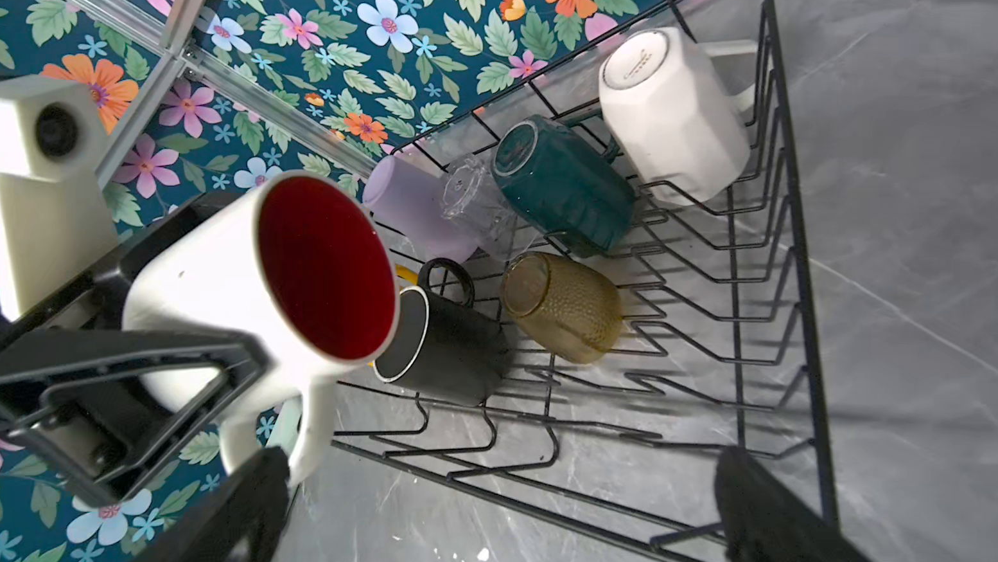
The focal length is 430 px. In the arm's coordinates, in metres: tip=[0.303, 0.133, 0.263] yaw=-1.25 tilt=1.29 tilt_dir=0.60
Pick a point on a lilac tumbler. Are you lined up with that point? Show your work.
Lilac tumbler: pixel (417, 209)
Spot straight below the gripper: (813, 553)
Error right in the picture: about -0.225 m
Error up in the picture: about 0.293 m
Picture right, in the arm's axes = (cos(yaw), sin(yaw)) = (cos(-1.25), sin(-1.25)) = (0.315, -0.949)
Picture up, in the arm's axes = (-sin(yaw), cos(yaw)) = (0.949, 0.315)
Move = error right * picture right + error up * picture up = -0.225 * (0.315, -0.949) + 0.293 * (0.949, 0.315) = (0.207, 0.306) m
Target = tip + move = (0.303, 0.133) + (0.207, 0.306) = (0.510, 0.439) m
Distance to move = sqrt(0.207^2 + 0.306^2) = 0.369 m
Lined up (within 0.02 m)? 0.369 >= 0.02, so no
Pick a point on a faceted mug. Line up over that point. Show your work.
Faceted mug: pixel (671, 116)
Spot straight below the gripper: (813, 553)
Error right in the picture: about 0.039 m (as if seen from straight overhead; perspective puts the point's pixel left of the landing spot)
Error up in the picture: about 0.204 m
Picture right, in the arm's axes = (cos(yaw), sin(yaw)) = (cos(-1.25), sin(-1.25)) = (0.315, -0.949)
Picture up, in the arm's axes = (-sin(yaw), cos(yaw)) = (0.949, 0.315)
Move = error right * picture right + error up * picture up = 0.039 * (0.315, -0.949) + 0.204 * (0.949, 0.315) = (0.206, 0.027) m
Target = tip + move = (0.303, 0.133) + (0.206, 0.027) = (0.509, 0.160) m
Distance to move = sqrt(0.206^2 + 0.027^2) = 0.208 m
Lined up before moving (within 0.02 m)? 0.208 >= 0.02, so no
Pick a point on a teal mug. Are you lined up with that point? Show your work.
Teal mug: pixel (564, 190)
Spot straight below the gripper: (813, 553)
Error right in the picture: about -0.050 m
Error up in the picture: about 0.208 m
Picture right, in the arm's axes = (cos(yaw), sin(yaw)) = (cos(-1.25), sin(-1.25)) = (0.315, -0.949)
Picture up, in the arm's axes = (-sin(yaw), cos(yaw)) = (0.949, 0.315)
Move = error right * picture right + error up * picture up = -0.050 * (0.315, -0.949) + 0.208 * (0.949, 0.315) = (0.182, 0.113) m
Target = tip + move = (0.303, 0.133) + (0.182, 0.113) = (0.485, 0.246) m
Distance to move = sqrt(0.182^2 + 0.113^2) = 0.214 m
Lined up (within 0.02 m)? 0.214 >= 0.02, so no
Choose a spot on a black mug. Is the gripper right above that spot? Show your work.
Black mug: pixel (445, 342)
Spot straight below the gripper: (813, 553)
Error right in the picture: about -0.187 m
Error up in the picture: about 0.141 m
Picture right, in the arm's axes = (cos(yaw), sin(yaw)) = (cos(-1.25), sin(-1.25)) = (0.315, -0.949)
Picture up, in the arm's axes = (-sin(yaw), cos(yaw)) = (0.949, 0.315)
Move = error right * picture right + error up * picture up = -0.187 * (0.315, -0.949) + 0.141 * (0.949, 0.315) = (0.075, 0.222) m
Target = tip + move = (0.303, 0.133) + (0.075, 0.222) = (0.378, 0.355) m
Distance to move = sqrt(0.075^2 + 0.222^2) = 0.234 m
Lined up (within 0.02 m)? 0.234 >= 0.02, so no
